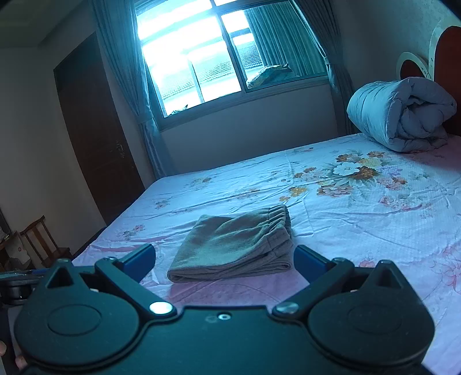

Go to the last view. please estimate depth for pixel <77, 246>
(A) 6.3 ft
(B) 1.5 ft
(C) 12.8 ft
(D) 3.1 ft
(A)
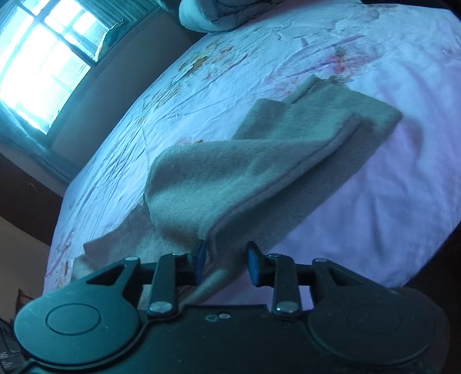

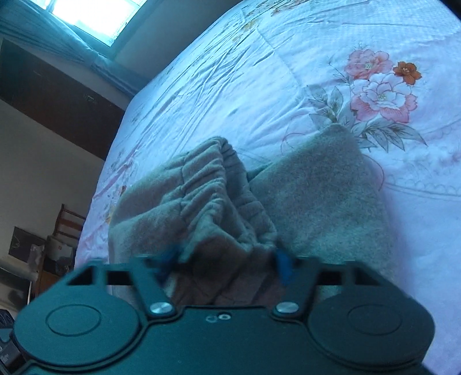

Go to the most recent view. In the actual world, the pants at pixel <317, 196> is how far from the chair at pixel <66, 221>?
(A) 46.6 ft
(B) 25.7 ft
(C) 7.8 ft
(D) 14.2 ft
(C)
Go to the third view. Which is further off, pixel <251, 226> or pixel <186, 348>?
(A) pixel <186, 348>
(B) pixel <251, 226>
(B)
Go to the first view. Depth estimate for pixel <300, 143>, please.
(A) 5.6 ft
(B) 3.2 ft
(A)
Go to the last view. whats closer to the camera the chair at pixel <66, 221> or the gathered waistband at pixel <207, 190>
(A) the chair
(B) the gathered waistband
(B)
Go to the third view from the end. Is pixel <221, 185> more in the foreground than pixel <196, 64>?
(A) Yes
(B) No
(A)
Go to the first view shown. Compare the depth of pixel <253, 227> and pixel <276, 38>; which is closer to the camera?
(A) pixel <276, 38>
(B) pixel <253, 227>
(B)
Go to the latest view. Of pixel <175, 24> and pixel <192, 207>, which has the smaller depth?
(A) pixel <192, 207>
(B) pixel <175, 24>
(A)
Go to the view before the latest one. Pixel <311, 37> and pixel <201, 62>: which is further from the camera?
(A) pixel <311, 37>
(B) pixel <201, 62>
(B)
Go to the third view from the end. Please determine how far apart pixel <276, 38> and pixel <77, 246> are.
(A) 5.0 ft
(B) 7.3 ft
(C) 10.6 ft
(C)
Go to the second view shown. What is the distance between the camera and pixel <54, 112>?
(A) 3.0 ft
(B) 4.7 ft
(B)
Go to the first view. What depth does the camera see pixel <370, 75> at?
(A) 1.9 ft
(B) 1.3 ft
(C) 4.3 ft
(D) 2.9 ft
(C)
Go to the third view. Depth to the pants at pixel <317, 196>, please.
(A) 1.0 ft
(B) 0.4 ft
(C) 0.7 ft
(B)
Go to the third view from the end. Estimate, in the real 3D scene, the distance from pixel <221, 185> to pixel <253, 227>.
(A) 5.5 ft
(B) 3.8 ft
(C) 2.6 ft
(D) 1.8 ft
(D)
